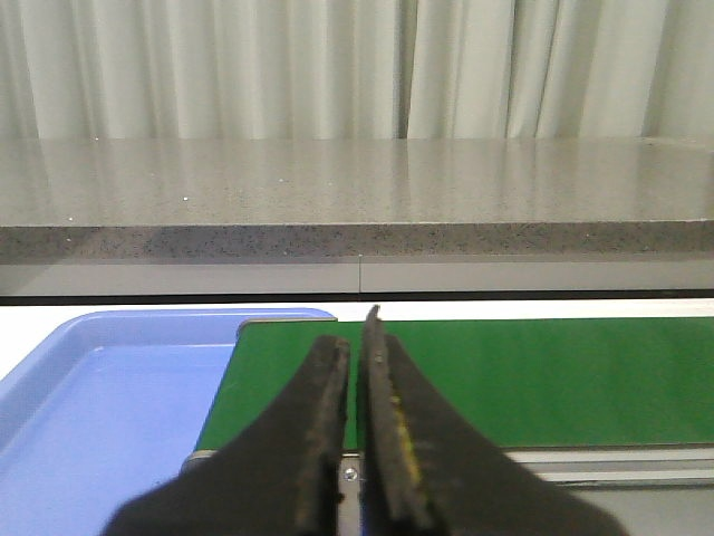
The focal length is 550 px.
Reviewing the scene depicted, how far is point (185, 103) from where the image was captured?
1.073 metres

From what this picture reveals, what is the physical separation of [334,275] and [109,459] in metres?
0.300

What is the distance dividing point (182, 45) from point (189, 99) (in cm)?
10.0

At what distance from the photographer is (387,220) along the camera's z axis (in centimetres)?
60.3

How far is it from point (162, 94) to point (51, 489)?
856mm

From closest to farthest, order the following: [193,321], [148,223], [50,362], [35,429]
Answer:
1. [35,429]
2. [50,362]
3. [193,321]
4. [148,223]

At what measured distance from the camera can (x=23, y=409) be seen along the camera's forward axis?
1.393 feet

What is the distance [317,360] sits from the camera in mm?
99

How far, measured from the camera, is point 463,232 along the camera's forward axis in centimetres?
59.8

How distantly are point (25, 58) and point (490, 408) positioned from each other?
3.590 ft

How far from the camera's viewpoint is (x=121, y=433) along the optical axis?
41.3cm

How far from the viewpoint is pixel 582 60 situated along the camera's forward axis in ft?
3.508

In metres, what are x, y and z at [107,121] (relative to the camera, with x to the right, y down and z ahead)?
(-0.494, -0.241, 1.088)

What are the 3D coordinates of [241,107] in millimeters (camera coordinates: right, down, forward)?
(-228, -265, 1076)

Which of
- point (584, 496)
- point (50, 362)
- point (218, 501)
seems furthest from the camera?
point (50, 362)

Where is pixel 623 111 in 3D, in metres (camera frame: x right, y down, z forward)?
(0.536, -0.267, 1.115)

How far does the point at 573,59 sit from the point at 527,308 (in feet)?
2.202

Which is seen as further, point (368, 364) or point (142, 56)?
point (142, 56)

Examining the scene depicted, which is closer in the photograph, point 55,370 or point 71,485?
point 71,485

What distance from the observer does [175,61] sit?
1.042 metres

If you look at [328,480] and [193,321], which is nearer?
[328,480]

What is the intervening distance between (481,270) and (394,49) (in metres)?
0.580

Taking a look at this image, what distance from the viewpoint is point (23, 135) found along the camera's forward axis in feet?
3.608
